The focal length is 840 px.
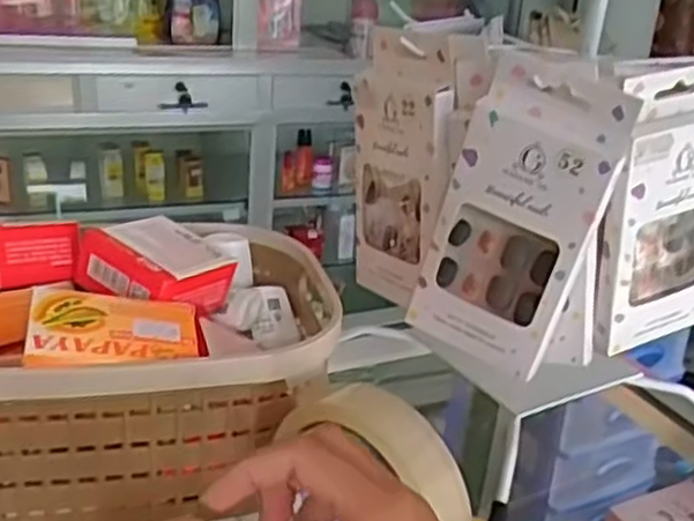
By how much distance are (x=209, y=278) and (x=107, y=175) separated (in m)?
1.424

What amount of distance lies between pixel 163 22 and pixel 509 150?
5.415ft

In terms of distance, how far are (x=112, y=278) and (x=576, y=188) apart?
229mm

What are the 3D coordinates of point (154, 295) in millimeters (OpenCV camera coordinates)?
(-93, 17, 408)

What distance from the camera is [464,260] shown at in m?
0.403

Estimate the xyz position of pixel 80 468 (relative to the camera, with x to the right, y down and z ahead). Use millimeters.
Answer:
(-120, 94, 380)

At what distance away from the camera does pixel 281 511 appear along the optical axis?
0.309 metres

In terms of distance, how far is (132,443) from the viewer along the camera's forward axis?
14.96 inches

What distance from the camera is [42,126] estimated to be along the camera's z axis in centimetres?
166.0

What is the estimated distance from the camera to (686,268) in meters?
0.427

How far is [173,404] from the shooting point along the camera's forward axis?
1.243ft

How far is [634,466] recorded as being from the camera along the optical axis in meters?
0.752

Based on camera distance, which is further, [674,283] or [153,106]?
[153,106]

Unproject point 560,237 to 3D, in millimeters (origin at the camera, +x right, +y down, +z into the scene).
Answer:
(95, -10, 373)

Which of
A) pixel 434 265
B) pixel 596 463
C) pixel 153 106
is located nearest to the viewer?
pixel 434 265

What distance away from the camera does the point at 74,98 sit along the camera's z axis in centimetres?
162.0

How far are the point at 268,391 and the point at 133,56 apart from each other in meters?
1.517

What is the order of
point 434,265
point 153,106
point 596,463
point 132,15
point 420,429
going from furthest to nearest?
point 132,15
point 153,106
point 596,463
point 434,265
point 420,429

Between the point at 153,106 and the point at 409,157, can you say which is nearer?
the point at 409,157

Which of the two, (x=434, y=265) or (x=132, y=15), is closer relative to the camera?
(x=434, y=265)

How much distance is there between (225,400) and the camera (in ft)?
1.263

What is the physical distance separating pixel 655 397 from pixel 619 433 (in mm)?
192

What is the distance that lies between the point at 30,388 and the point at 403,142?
20.9 centimetres
